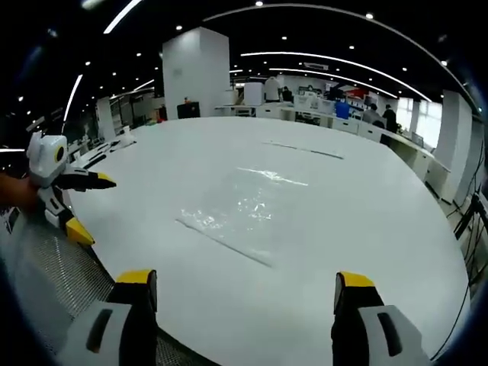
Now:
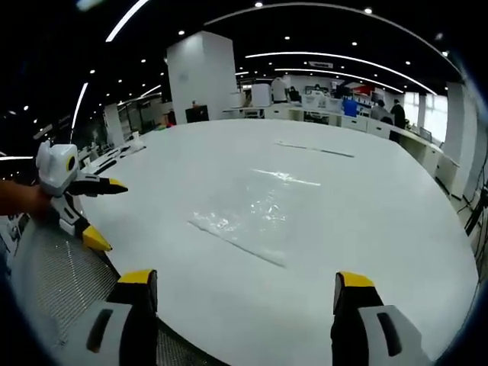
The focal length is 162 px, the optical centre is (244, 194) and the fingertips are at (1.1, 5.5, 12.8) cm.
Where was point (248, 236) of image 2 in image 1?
[234, 235]
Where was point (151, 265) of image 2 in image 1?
[142, 263]
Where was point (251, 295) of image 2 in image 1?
[239, 294]
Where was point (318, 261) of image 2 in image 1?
[306, 261]
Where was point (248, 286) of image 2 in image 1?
[236, 285]
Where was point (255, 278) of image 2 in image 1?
[242, 277]
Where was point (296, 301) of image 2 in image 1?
[286, 302]
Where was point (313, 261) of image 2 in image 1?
[301, 262]
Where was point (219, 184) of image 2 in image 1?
[207, 182]
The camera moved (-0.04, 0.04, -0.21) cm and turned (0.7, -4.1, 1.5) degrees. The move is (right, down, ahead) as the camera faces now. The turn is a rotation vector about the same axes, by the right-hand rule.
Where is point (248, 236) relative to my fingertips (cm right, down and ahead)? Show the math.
Same point in image 1: (234, 235)
Lens distortion: small
Without the rotation = (234, 235) rotated by (-0.7, 4.1, -1.5) degrees = (247, 237)
Parallax in x = 247 - 248 = -1 px, too small to triangulate
Estimated depth ~ 22.3 cm
Right of the camera = (x - centre x) * depth / focal length = (248 - 244) * 22.3 / 162 = 0.6 cm
Down from the camera = (y - centre y) * depth / focal length = (236 - 194) * 22.3 / 162 = 5.8 cm
Offset = (right, down, depth) - fingertips = (0.6, 5.8, 22.3) - (1.1, 5.5, 12.8) = (-0.5, 0.3, 9.5) cm
Between the fingers? no
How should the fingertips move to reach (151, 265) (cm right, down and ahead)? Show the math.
Same point in image 1: (142, 263)
Lens distortion: too large to triangulate
Estimated depth ~ 18.4 cm
Right of the camera ~ -13.1 cm
Down from the camera ~ 10.0 cm
Offset = (right, down, depth) - fingertips = (-13.1, 10.0, 18.4) - (1.1, 5.5, 12.8) = (-14.2, 4.5, 5.6) cm
Between the fingers? no
